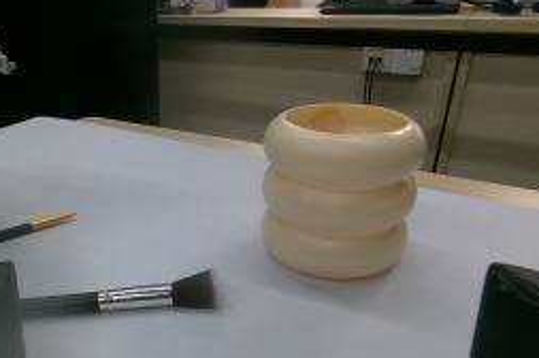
### How far is the cream ribbed holder at 344,148 from me, looking through this camera, in cm? A rough figure will do. Digits only.
27

### Is the cream ribbed holder at 344,148's width under 20 centimeters? Write 1 for yes and 0 for no.
1

